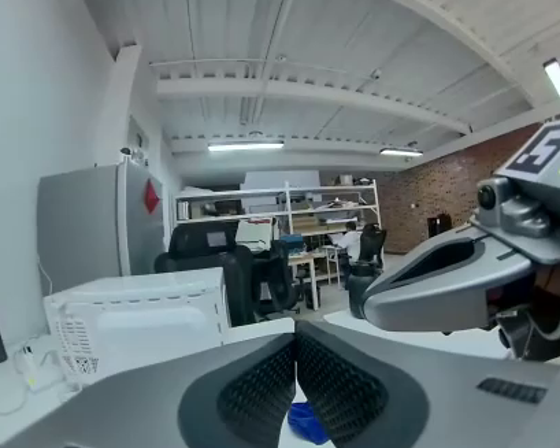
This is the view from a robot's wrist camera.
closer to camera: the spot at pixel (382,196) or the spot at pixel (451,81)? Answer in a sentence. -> Looking at the spot at pixel (382,196) and the spot at pixel (451,81), what sits nearer the lens is the spot at pixel (451,81).
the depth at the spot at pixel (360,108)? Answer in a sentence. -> The estimated depth of the spot at pixel (360,108) from the camera is 2.67 metres.
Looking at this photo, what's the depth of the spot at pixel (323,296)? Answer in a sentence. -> The photo places the spot at pixel (323,296) at a depth of 3.12 metres.
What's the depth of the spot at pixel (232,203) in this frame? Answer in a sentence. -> Measured from the camera, the spot at pixel (232,203) is 3.80 metres away.
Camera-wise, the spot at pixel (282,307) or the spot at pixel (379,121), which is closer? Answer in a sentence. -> In the comparison between the spot at pixel (282,307) and the spot at pixel (379,121), the closer to the camera is the spot at pixel (282,307).
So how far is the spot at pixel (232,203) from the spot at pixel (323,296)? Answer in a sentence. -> The spot at pixel (232,203) and the spot at pixel (323,296) are 2.31 metres apart.
